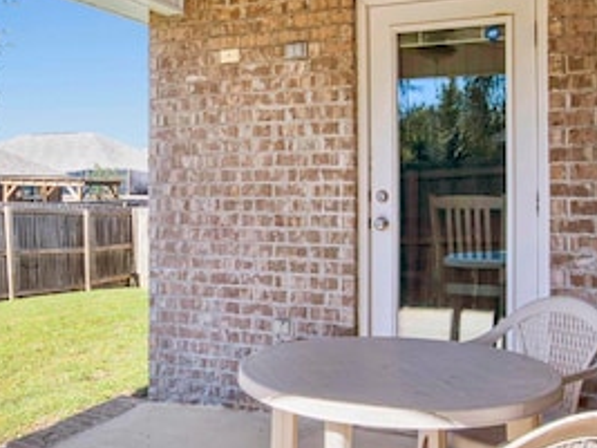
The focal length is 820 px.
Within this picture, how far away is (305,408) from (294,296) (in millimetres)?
2517

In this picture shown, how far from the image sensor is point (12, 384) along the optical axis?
19.3 feet

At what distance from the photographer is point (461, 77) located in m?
4.68

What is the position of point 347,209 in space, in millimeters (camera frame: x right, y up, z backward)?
(266, 89, -4846)

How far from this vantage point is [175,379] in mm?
5316

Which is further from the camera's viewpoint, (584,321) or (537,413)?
(584,321)

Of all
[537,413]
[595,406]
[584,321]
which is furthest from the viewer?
[595,406]

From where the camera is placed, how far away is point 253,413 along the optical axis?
495cm

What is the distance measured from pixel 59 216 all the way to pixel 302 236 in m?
7.20

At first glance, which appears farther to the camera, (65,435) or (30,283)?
(30,283)

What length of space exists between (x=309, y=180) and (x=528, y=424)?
7.87ft

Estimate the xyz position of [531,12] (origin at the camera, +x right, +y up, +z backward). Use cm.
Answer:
(120, 112, -452)

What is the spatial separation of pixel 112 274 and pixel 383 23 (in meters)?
8.45

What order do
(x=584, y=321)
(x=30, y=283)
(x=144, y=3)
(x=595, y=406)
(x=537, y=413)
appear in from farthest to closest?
(x=30, y=283) > (x=144, y=3) > (x=595, y=406) > (x=584, y=321) > (x=537, y=413)

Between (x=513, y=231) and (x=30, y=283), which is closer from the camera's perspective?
(x=513, y=231)

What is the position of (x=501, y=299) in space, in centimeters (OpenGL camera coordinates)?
(105, -39, -462)

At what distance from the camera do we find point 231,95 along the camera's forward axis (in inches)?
202

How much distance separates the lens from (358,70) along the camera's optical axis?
15.9ft

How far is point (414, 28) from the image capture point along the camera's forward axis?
4746 mm

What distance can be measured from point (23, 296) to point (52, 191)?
10.6 metres

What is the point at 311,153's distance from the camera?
4929mm

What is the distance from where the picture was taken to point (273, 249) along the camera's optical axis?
16.6 ft

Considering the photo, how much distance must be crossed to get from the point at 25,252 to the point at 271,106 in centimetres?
680
